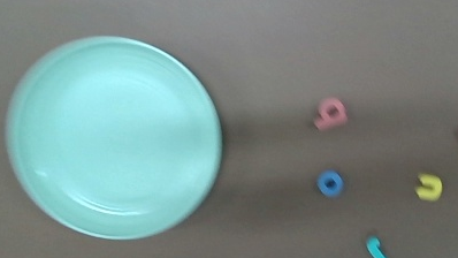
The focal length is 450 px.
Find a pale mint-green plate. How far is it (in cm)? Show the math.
Location: (115, 134)
Opposite edges: (7, 138), (220, 138)
Apparent span = 220 - 7 = 213 px
Physical span ≈ 20.1 cm
Depth = focal length * physical span / apparent span = 450 * 20.1 / 213 = 42.5 cm
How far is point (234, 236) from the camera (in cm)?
47.6
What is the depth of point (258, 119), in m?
0.454
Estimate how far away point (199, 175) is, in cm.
44.4
